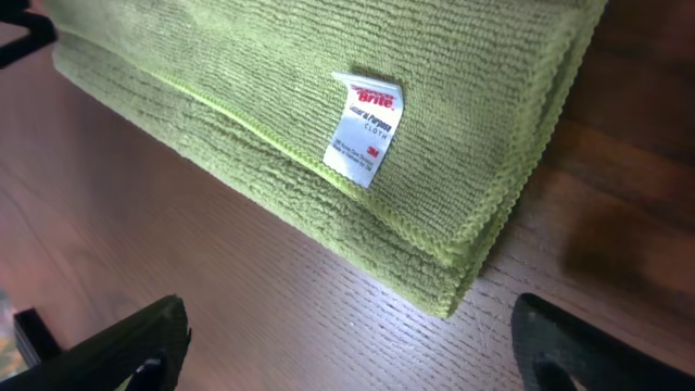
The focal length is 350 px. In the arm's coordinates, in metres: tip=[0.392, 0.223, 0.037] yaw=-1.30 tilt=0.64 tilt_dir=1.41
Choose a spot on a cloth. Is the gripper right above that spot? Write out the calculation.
Cloth: at (457, 162)
Spot straight below the gripper: (414, 267)
Error right in the image ≈ 0.018 m
Error up in the image ≈ 0.043 m
Image right, in the arm's axes = (cos(yaw), sin(yaw)) = (cos(-1.30), sin(-1.30)) = (0.267, -0.964)
Image up, in the arm's axes = (-sin(yaw), cos(yaw)) = (0.964, 0.267)
Move = error right × image right + error up × image up = 0.018 × (0.267, -0.964) + 0.043 × (0.964, 0.267) = (0.046, -0.006) m
New position = tip + move = (0.392, 0.223) + (0.046, -0.006) = (0.438, 0.217) m
Length of the move = √(0.046² + (-0.006)²) = 0.046 m
Lined up (within 0.02 m)? 0.046 ≥ 0.02, so no
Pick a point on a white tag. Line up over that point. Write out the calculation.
White tag: at (373, 112)
Spot straight below the gripper: (414, 267)
Error right in the image ≈ -0.010 m
Error up in the image ≈ 0.058 m
Image right, in the arm's axes = (cos(yaw), sin(yaw)) = (cos(-1.30), sin(-1.30)) = (0.267, -0.964)
Image up, in the arm's axes = (-sin(yaw), cos(yaw)) = (0.964, 0.267)
Move = error right × image right + error up × image up = -0.010 × (0.267, -0.964) + 0.058 × (0.964, 0.267) = (0.053, 0.025) m
New position = tip + move = (0.392, 0.223) + (0.053, 0.025) = (0.445, 0.248) m
Length of the move = √(0.053² + 0.025²) = 0.059 m
Lined up to begin with (within 0.02 m)? 0.059 ≥ 0.02, so no
